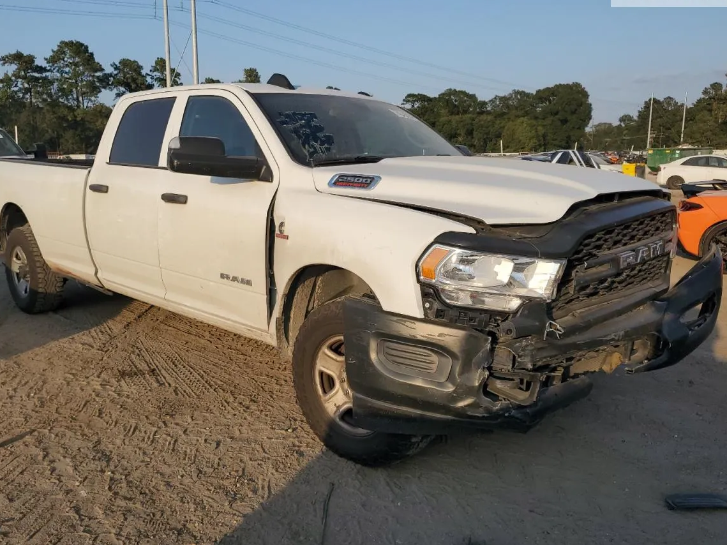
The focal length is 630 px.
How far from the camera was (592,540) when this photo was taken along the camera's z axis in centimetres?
271

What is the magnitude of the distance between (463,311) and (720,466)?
182cm

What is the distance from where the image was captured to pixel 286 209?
3363 mm

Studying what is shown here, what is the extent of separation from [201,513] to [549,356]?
5.64 ft

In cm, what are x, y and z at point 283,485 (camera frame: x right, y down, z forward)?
(-40, 106, 312)

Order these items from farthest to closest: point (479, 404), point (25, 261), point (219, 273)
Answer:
1. point (25, 261)
2. point (219, 273)
3. point (479, 404)

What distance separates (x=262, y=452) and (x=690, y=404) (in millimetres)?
2702

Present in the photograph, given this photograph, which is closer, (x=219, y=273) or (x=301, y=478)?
(x=301, y=478)

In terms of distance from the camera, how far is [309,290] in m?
3.44

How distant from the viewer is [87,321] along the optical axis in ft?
19.2

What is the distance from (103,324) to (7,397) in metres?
1.65

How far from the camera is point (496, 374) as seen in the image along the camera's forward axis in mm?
2599

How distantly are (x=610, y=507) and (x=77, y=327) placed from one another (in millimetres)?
4672

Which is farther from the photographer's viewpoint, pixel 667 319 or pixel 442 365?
pixel 667 319

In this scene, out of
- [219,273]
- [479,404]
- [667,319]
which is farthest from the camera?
[219,273]

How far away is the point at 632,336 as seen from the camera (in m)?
2.94

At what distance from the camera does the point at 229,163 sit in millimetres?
3429

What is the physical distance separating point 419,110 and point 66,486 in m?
77.3

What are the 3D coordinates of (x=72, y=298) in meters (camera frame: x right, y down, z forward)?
(-3.13, 0.28, 6.72)

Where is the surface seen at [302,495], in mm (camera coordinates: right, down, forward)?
(-294, 1081, 3040)

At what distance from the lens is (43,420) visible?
12.5 feet

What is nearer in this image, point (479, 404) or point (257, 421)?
point (479, 404)

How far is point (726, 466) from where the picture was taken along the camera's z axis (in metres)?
3.30
